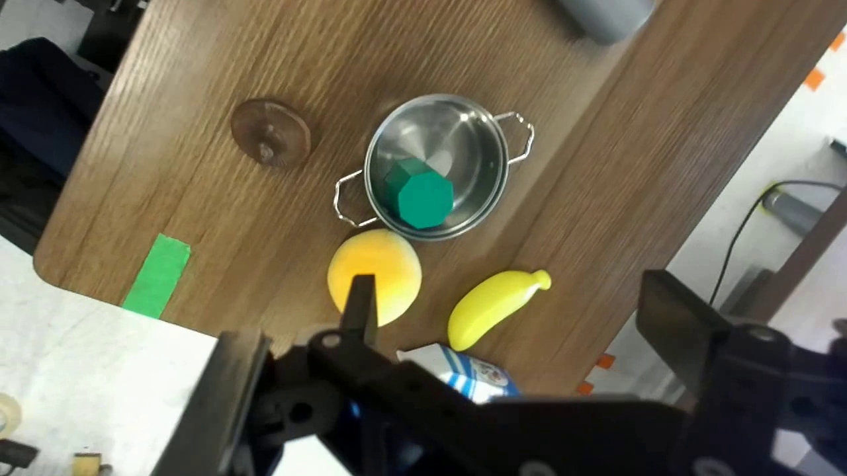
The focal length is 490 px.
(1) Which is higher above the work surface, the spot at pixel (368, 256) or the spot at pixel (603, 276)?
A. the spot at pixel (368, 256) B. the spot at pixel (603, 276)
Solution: A. the spot at pixel (368, 256)
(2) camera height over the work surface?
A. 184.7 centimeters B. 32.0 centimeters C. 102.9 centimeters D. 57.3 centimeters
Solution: B. 32.0 centimeters
